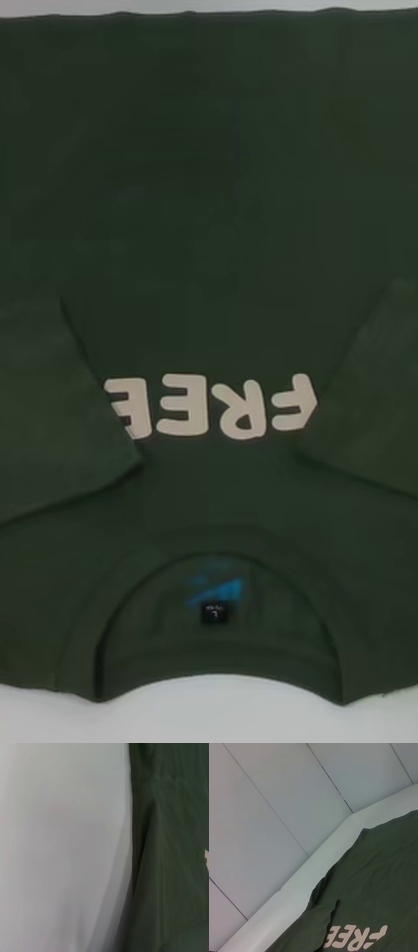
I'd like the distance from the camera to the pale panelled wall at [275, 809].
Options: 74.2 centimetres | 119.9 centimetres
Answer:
119.9 centimetres
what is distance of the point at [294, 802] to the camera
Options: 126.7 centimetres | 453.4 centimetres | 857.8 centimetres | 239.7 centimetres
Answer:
126.7 centimetres
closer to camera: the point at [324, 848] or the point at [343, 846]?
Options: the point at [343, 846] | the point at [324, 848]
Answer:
the point at [343, 846]
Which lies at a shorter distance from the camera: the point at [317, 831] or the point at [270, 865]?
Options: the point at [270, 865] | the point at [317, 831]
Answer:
the point at [270, 865]
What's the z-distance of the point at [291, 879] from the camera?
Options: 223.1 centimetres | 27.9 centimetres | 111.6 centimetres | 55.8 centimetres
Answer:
111.6 centimetres
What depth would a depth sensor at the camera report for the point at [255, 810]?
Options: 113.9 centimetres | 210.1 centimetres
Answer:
113.9 centimetres
